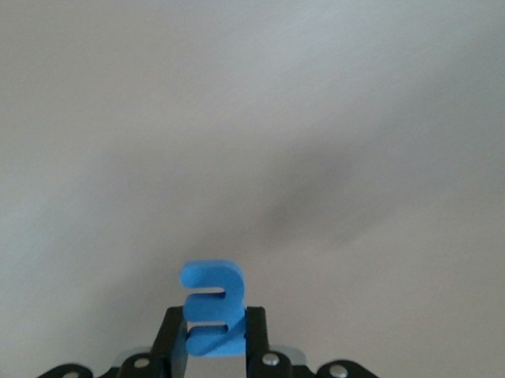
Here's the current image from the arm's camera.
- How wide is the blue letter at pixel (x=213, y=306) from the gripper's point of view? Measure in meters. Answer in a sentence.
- A grasp on the blue letter at pixel (x=213, y=306) requires a jaw opening of about 0.023m.
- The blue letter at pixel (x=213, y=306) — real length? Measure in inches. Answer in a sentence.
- The actual length of the blue letter at pixel (x=213, y=306) is close to 1.4in.
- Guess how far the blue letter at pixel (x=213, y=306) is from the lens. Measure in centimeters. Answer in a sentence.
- The blue letter at pixel (x=213, y=306) appears at a camera distance of 14.8cm.
